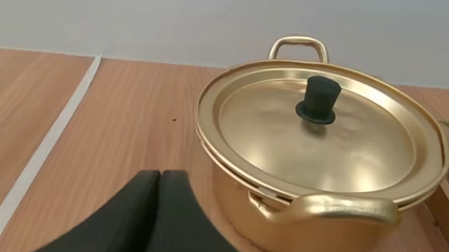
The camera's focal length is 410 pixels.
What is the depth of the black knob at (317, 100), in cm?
27.9
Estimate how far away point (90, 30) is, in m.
0.485
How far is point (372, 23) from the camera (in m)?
0.460
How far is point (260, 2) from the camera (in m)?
0.455
